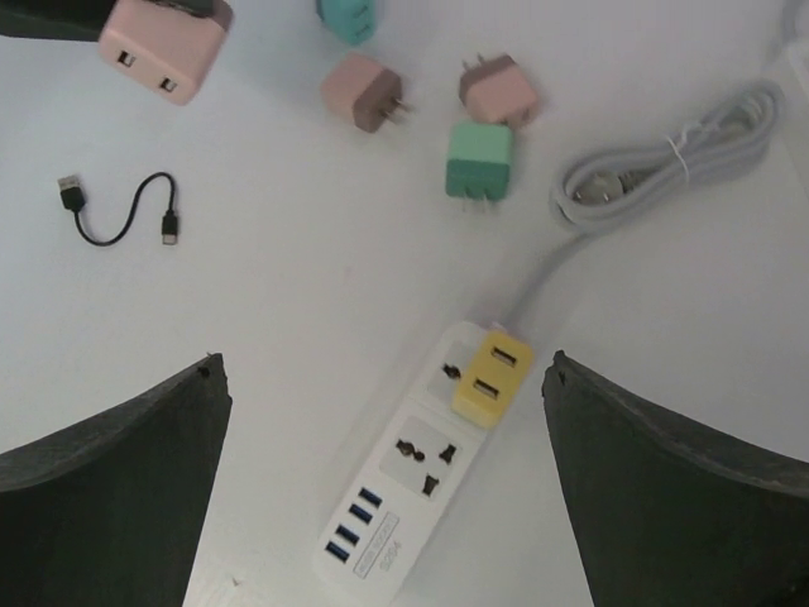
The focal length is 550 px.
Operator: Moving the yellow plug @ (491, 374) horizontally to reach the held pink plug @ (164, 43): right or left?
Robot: Left.
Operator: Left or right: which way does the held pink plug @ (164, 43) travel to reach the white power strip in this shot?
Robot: Right.
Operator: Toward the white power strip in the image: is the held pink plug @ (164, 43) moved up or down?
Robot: Down.
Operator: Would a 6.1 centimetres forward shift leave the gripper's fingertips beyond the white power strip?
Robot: Yes.
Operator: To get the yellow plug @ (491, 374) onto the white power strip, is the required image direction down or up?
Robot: Down.
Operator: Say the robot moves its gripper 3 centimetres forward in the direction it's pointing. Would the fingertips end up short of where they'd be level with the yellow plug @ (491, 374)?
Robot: Yes.
